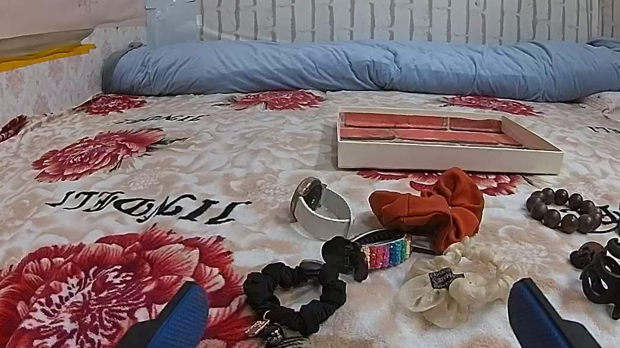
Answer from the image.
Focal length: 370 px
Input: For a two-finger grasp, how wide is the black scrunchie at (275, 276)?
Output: about 2.4 inches
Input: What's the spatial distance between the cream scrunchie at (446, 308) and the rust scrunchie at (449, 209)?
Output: about 3.7 inches
